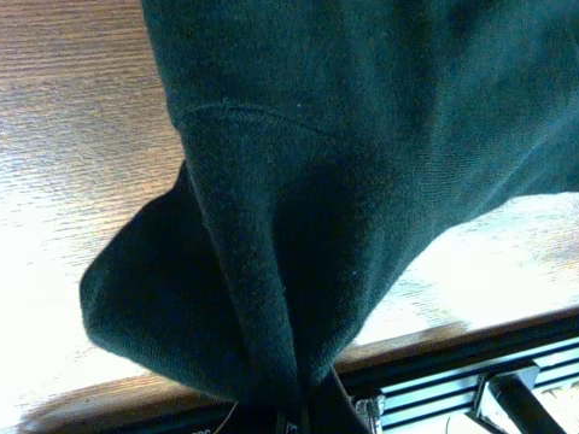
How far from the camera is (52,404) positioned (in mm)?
238

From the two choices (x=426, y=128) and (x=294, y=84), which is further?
(x=426, y=128)

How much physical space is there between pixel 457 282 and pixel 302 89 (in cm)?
17.5

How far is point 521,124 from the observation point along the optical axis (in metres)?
0.200

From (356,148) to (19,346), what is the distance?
8.12 inches

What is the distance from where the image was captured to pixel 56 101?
0.160 metres

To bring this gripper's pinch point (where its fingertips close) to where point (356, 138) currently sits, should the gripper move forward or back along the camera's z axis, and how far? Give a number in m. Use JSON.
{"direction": "forward", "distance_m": 0.081}

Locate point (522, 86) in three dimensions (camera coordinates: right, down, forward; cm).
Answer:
(12.0, -6.7, 19.7)

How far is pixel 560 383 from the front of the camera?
1.038 feet

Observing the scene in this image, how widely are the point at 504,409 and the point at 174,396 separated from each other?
0.236 metres

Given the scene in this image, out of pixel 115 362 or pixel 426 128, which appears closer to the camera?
pixel 426 128

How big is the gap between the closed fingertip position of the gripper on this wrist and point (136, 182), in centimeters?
12.4

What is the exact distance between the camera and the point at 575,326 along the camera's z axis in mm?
300

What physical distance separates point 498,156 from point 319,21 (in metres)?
0.118

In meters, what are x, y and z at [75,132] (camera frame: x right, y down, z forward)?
(-0.091, -0.036, 0.167)

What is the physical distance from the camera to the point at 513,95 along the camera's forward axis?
0.647 feet

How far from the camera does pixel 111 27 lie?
151 millimetres

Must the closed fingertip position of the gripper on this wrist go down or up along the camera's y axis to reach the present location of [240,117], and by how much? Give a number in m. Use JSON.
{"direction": "up", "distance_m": 0.073}

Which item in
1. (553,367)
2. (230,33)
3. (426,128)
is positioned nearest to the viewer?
(230,33)

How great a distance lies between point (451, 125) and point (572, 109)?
2.84 inches

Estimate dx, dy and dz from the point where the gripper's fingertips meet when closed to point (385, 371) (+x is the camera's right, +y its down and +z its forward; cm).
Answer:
(6.8, 7.7, 18.3)

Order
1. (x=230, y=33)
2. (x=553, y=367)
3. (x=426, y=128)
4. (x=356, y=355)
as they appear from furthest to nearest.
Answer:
1. (x=553, y=367)
2. (x=356, y=355)
3. (x=426, y=128)
4. (x=230, y=33)

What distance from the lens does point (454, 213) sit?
0.217 metres

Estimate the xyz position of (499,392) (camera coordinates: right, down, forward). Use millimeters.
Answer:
(157, 131, 285)

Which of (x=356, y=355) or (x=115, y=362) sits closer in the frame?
(x=115, y=362)

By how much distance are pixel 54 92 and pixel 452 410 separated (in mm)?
328

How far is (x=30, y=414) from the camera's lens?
0.238 meters
